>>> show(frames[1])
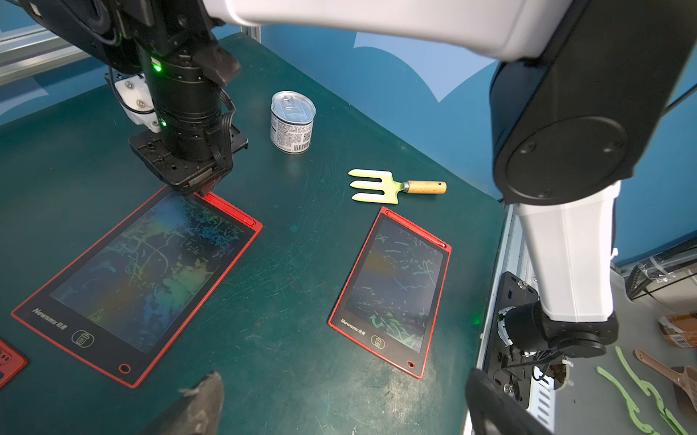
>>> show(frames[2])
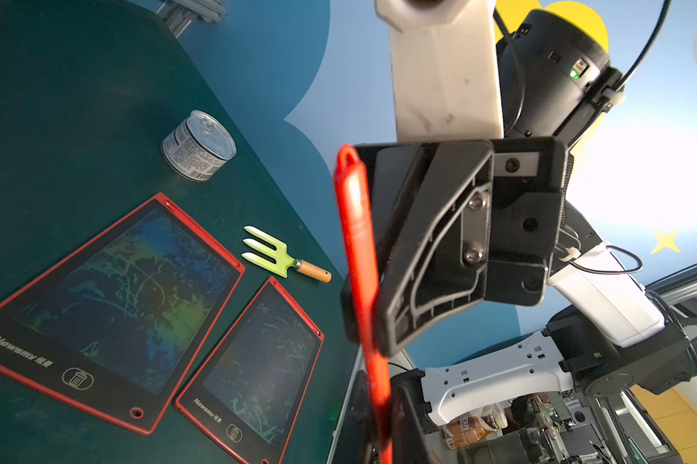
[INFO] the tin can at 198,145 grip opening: 8.9 cm
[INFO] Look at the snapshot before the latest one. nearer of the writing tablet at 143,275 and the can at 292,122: the writing tablet
